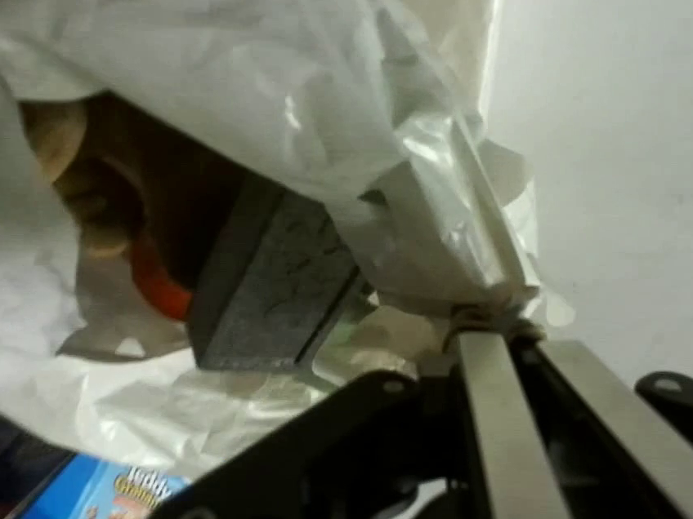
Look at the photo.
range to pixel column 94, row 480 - 44 cm.
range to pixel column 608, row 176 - 27 cm.
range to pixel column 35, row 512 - 41 cm.
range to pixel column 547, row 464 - 9 cm.
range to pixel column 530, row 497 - 8 cm.
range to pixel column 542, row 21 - 24 cm.
